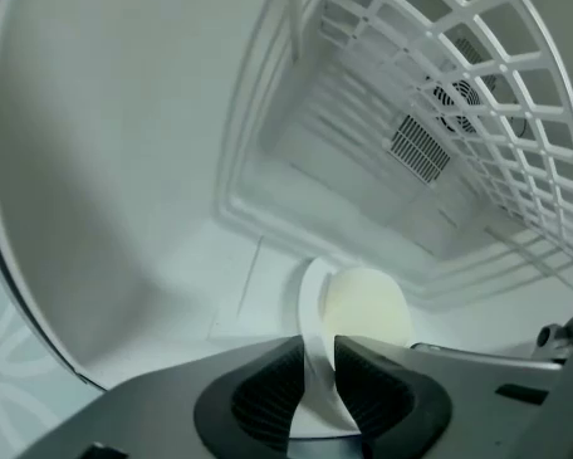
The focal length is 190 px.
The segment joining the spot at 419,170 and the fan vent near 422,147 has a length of 1 inch.
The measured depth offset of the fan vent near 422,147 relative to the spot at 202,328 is 3 inches.
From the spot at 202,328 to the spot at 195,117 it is 4 inches.
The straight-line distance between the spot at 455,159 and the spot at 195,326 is 13 inches.
